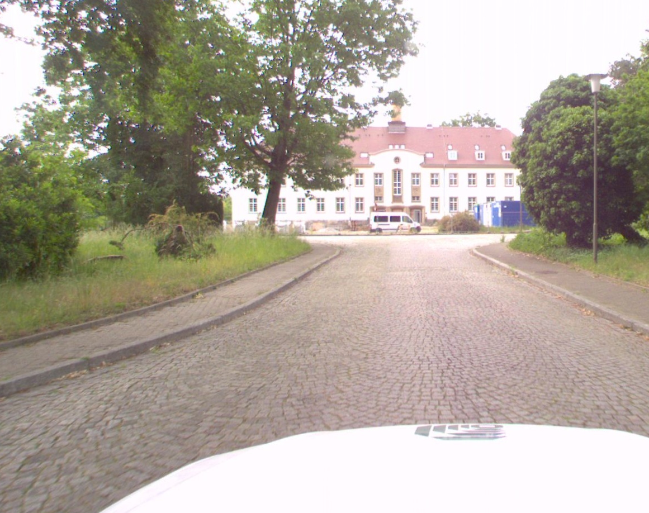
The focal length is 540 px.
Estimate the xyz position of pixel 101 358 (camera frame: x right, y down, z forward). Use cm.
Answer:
(-238, 111, 699)

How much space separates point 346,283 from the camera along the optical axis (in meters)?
14.3

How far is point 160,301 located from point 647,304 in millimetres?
8734

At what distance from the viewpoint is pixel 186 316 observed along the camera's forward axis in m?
9.68

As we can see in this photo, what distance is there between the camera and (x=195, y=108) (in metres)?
27.1

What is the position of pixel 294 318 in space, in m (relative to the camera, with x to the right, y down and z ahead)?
(-0.39, 0.99, 9.42)

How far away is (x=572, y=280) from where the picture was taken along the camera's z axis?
1238cm

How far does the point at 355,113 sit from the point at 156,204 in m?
11.8

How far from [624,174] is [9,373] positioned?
1868cm

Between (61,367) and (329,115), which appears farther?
(329,115)

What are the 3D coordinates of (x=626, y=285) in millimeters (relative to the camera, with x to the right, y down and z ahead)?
(6725, 684, 10978)

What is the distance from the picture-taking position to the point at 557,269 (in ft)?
48.4

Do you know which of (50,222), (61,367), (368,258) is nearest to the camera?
(61,367)

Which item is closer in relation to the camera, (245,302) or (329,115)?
(245,302)

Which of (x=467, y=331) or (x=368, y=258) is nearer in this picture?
(x=467, y=331)

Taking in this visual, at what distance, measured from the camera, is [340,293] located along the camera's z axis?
12.3 metres

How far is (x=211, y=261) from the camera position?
1568cm

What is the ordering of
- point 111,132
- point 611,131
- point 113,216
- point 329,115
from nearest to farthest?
point 611,131 < point 329,115 < point 113,216 < point 111,132

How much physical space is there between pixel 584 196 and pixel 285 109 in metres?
18.7

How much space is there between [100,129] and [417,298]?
33.5m

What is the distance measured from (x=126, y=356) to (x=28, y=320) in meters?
1.90

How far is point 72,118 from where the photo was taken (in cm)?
3923

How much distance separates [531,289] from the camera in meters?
11.9
